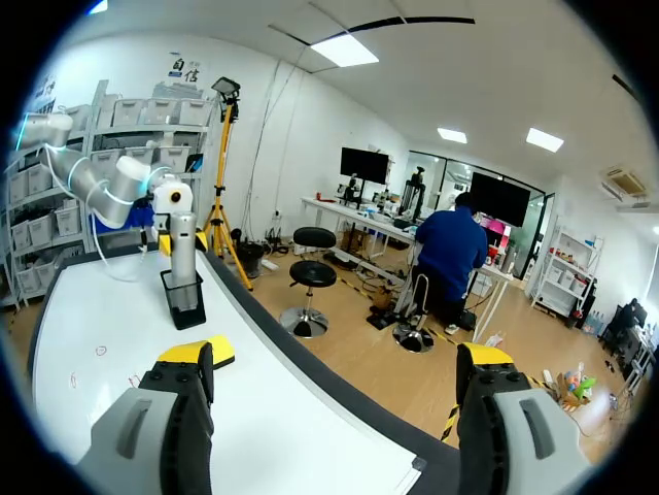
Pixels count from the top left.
[request] is point <376, 135> more distant from the lens than point <441, 90>
[reply] yes
[request] Can you tell how far point <389, 299> is from the camera in metres? Number only.
[reply] 1.9
[request] Between point <347, 308> and point <388, 116>, which is nearer the lens?
[reply] point <347, 308>
[request] what is distance of point <392, 116> to the camera
Report lengths in metres. Number only.
[reply] 3.8
[request] What's the camera depth reading for point <206, 213> in metres? Number only.
[reply] 2.2
